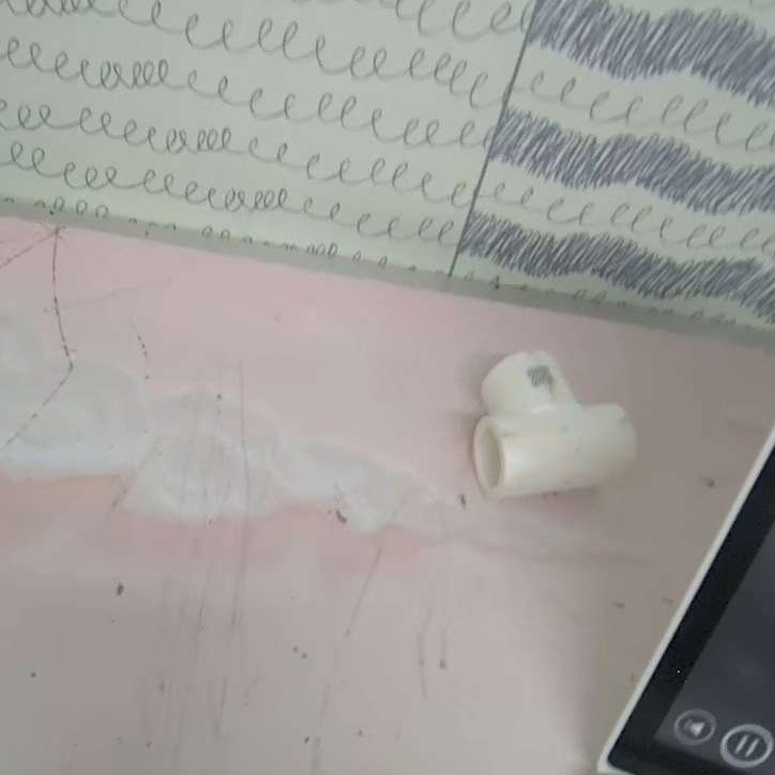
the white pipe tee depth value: 0.304 meters
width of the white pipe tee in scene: 0.065 meters
